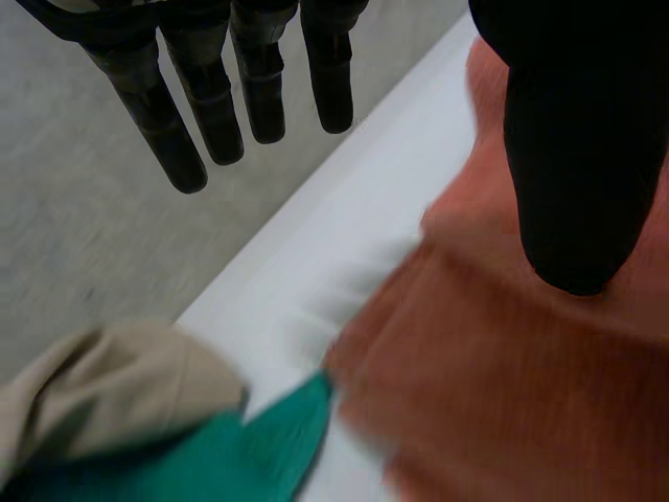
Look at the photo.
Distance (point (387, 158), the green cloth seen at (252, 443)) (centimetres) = 28.7
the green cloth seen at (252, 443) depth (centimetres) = 17.1
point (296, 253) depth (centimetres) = 36.7
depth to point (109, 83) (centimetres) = 50.2
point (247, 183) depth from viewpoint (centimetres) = 58.1
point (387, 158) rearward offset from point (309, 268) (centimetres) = 7.0
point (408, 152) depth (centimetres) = 35.8
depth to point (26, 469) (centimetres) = 16.5
